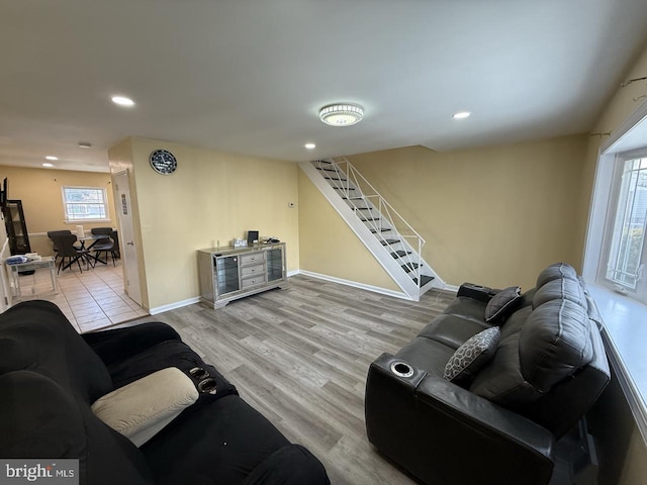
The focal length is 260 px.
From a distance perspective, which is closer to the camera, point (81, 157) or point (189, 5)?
point (189, 5)

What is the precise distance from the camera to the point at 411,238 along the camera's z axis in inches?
196

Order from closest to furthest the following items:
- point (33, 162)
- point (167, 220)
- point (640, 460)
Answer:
1. point (640, 460)
2. point (167, 220)
3. point (33, 162)

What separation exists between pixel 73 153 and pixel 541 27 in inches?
242

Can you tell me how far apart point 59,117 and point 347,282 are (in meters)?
4.34

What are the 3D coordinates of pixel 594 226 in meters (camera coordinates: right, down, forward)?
(2.66, -0.15, 2.54)

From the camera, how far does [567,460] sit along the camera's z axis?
146 cm

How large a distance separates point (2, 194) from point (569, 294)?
8380mm

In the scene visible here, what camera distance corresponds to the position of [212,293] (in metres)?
3.84

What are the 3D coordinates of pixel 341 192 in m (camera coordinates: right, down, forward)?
(0.35, -0.98, 5.09)

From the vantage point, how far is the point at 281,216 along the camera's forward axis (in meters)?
5.33

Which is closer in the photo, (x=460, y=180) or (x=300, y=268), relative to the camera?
(x=460, y=180)

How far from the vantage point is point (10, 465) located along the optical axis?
0.61m

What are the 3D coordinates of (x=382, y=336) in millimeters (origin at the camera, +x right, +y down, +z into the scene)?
(686, 1097, 3012)

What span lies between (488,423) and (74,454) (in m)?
1.46

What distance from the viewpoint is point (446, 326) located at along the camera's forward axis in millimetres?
2266

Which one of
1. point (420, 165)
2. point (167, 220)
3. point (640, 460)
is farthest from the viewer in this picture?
point (420, 165)

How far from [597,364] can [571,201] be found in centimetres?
337

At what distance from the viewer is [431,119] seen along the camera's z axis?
2660mm

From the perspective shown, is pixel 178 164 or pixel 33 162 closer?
pixel 178 164

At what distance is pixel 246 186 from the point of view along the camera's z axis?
465 centimetres

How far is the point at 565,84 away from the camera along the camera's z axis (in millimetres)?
1900

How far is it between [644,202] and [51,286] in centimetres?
833
